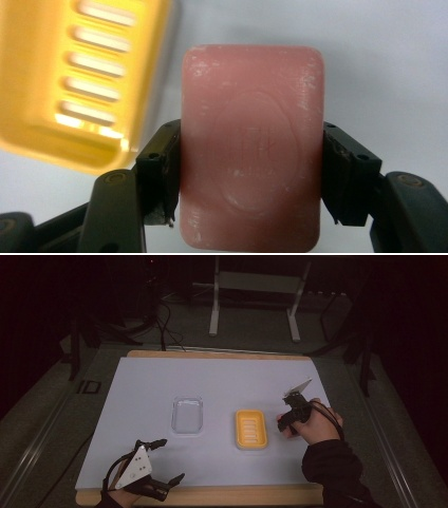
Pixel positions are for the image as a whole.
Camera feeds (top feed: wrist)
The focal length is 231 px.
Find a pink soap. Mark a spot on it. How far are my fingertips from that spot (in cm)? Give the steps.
Where the fingertips would meet: at (241, 139), depth: about 11.2 cm
Pink soap: at (251, 143), depth: about 7.1 cm
Ahead = object depth - fingertip depth = 7.1 - 11.2 = -4.1 cm
Right of the fingertips: about 0.0 cm
Down from the fingertips: about -0.1 cm
Total distance = sqrt(ahead^2 + right^2 + down^2) = sqrt((-4.1)^2 + 0.0^2 + (-0.1)^2) = 4.1 cm
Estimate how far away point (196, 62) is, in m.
0.072
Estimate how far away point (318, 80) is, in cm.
7.1
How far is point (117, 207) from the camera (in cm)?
5.4
